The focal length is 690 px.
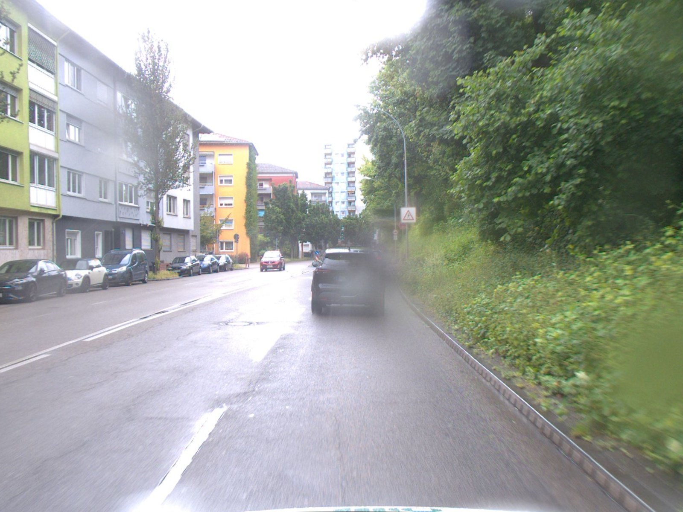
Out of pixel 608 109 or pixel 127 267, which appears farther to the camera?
pixel 127 267

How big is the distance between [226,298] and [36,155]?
1781cm

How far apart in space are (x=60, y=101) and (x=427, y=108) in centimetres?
2524

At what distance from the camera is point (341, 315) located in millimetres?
16137

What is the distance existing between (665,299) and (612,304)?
475 millimetres

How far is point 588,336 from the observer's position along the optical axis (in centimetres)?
595

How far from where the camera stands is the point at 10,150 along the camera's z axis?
3185cm

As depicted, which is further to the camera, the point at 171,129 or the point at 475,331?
the point at 171,129

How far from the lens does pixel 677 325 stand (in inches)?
200

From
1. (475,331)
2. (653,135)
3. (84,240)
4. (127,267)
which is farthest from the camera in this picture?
(84,240)

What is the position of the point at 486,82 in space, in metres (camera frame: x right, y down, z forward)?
(2.35, -2.67, 11.11)

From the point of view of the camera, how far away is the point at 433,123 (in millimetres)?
15747

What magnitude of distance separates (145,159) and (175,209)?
18051mm

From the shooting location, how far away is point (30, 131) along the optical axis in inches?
1324

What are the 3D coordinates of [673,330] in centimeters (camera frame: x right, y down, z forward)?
(233, 50, 481)

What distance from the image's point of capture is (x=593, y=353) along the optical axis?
603cm

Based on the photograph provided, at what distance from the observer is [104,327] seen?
13803mm

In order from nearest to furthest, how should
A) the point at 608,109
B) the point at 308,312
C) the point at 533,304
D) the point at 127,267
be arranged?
the point at 533,304 < the point at 608,109 < the point at 308,312 < the point at 127,267

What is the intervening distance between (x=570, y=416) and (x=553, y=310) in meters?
1.55

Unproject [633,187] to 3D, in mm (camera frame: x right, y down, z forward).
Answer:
(4600, -1022, 10778)

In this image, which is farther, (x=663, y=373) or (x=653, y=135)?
(x=653, y=135)

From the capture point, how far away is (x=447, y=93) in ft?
60.6

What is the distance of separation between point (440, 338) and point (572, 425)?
21.5 feet
